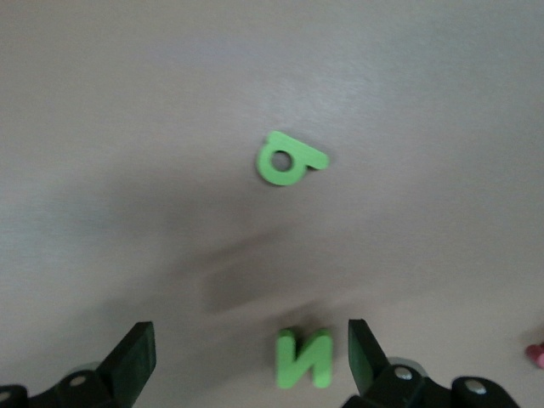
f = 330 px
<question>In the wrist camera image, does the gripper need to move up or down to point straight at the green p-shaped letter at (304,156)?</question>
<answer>Up.</answer>
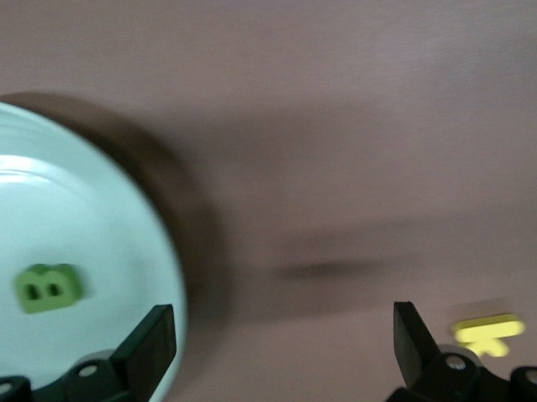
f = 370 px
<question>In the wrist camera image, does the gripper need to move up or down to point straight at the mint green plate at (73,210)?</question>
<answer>Up.</answer>
